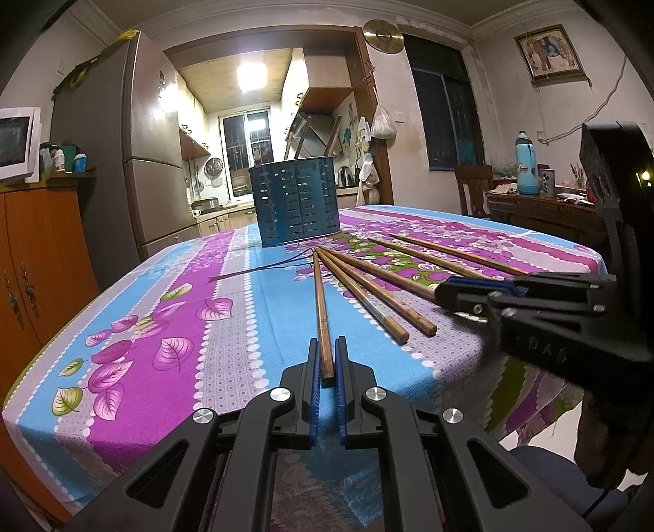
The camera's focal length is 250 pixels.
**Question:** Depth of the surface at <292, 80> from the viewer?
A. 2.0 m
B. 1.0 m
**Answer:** A

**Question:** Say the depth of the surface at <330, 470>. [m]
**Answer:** 0.1 m

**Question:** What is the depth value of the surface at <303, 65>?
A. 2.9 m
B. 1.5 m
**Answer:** B

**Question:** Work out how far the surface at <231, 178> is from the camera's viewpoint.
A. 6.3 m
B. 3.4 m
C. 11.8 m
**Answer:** B

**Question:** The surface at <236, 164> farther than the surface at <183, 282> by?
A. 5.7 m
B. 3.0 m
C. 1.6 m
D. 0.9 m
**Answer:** B

